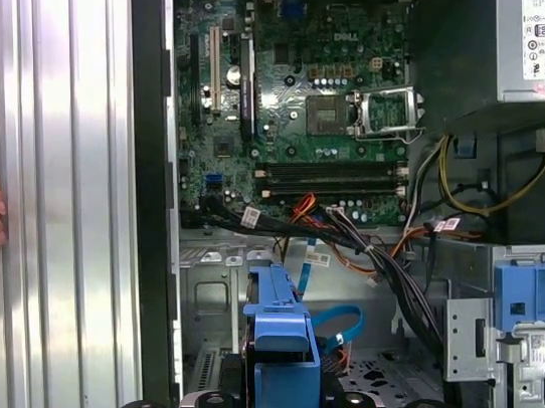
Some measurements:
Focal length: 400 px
Estimate depth: the point at (295, 3).
=> 41.3 centimeters
Checking: how far is the point at (194, 344) from my camera right now?
=> 42.6 centimeters
Please tell me the depth of the point at (187, 329) as seen from the camera.
=> 42.7 centimeters
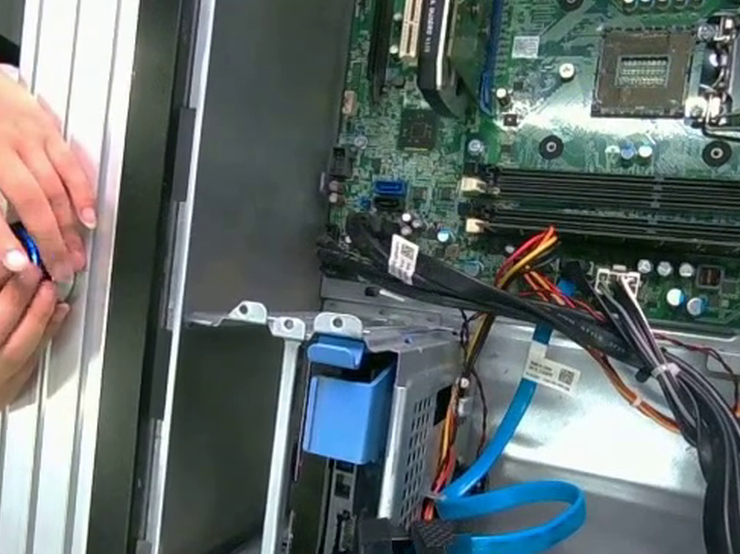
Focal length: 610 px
Estimate depth: the point at (514, 164).
=> 31.7 centimeters
Checking: how far is the point at (221, 363) from my camera right now?
=> 26.5 centimeters
Please tell me the depth of the point at (479, 369) as seen from the camera.
=> 33.3 centimeters
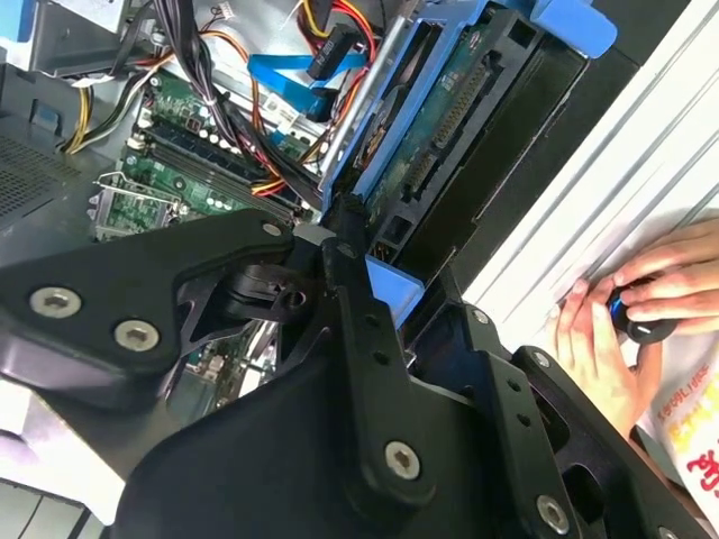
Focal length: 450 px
Estimate depth: the point at (439, 326).
=> 12.9 centimeters
Checking: how far is the point at (33, 62) from my camera right now?
=> 21.4 centimeters
Please tell me the depth of the point at (265, 29) as seen from the camera.
=> 34.6 centimeters
